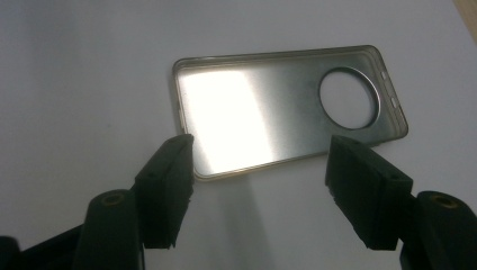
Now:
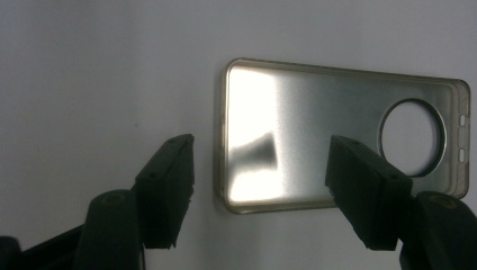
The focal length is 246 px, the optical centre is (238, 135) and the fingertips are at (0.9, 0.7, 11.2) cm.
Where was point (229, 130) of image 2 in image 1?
[187, 115]
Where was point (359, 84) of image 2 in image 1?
[289, 64]
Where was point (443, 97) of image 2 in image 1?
[362, 61]
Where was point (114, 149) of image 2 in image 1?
[93, 148]
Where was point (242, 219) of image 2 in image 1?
[218, 185]
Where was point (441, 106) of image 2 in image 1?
[363, 69]
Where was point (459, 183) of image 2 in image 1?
[401, 125]
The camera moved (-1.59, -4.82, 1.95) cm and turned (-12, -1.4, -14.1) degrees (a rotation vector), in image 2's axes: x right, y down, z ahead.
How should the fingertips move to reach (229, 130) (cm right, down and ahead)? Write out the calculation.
Same point in image 1: (187, 115)
Lens distortion: small
Corrected for the turn = (187, 115) rotated by (12, 1.4, 14.1) degrees = (204, 50)
Shift in y = 50 - 130 = -80 px
Pixels from centre = 50 - 135 = -85 px
Depth = (focal length * move down - pixels from centre * move ahead) / shift = (246 * (-4.82) - (-85) * 1.95) / (-80) = (-1185.72 - (-165.75)) / (-80) = -1019.97 / (-80) = 12.7 cm
Right of the camera = (x - centre x) * depth / focal length = (229 - 238) * 12.7 / 246 = -0.5 cm
Down from the camera = (y - centre y) * depth / focal length = (130 - 135) * 12.7 / 246 = -0.3 cm
From the fingertips = (right, down, depth) - fingertips = (-0.5, -0.3, 12.7) - (0.9, 0.7, 11.2) = (-1.4, -1.0, 1.5) cm
Is that point where the fingertips would close? no
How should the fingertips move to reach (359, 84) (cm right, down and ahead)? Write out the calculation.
Same point in image 1: (289, 64)
Lens distortion: small
Corrected for the turn = (289, 64) rotated by (12, 1.4, 14.1) degrees = (324, 21)
Shift in y = 21 - 84 = -63 px
Pixels from centre = 21 - 135 = -114 px
Depth = (focal length * move down - pixels from centre * move ahead) / shift = (246 * (-4.82) - (-114) * 1.95) / (-63) = (-1185.72 - (-222.3)) / (-63) = -963.42 / (-63) = 15.3 cm
Right of the camera = (x - centre x) * depth / focal length = (359 - 238) * 15.3 / 246 = 7.5 cm
Down from the camera = (y - centre y) * depth / focal length = (84 - 135) * 15.3 / 246 = -3.2 cm
From the fingertips = (right, down, depth) - fingertips = (7.5, -3.2, 15.3) - (0.9, 0.7, 11.2) = (6.6, -3.9, 4.1) cm
Is that point where the fingertips would close? no
